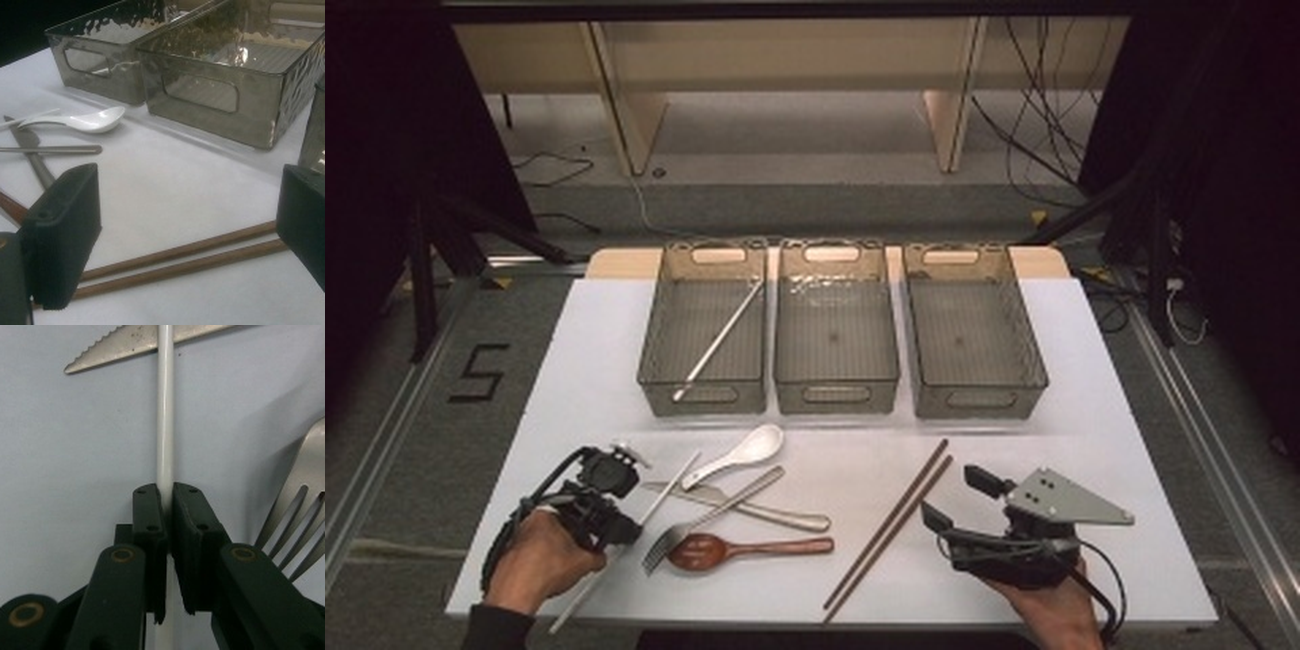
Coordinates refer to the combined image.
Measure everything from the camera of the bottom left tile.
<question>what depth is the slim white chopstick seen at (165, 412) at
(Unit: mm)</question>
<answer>103</answer>
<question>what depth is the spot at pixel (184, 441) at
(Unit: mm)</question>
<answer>106</answer>
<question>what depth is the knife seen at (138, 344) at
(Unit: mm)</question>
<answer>100</answer>
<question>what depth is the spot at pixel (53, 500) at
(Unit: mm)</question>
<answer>103</answer>
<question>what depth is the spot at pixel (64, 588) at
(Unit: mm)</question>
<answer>107</answer>
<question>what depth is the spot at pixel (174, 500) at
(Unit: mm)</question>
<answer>96</answer>
